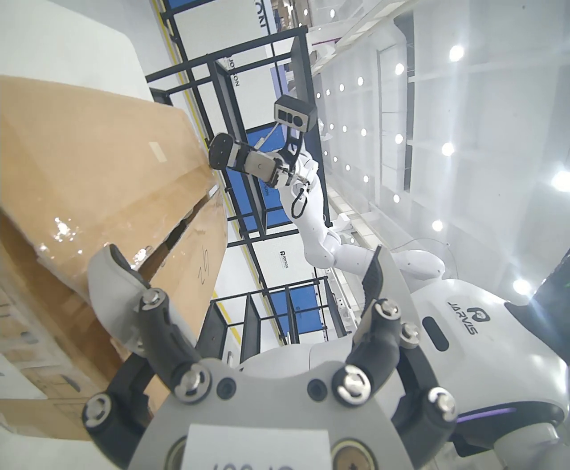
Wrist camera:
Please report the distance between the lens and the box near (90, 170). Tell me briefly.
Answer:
Somewhere near 0.4 feet.
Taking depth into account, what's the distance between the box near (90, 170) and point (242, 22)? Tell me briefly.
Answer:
Best guess: 10.0 feet.
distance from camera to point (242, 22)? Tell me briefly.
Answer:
Looks like 7.0 feet.
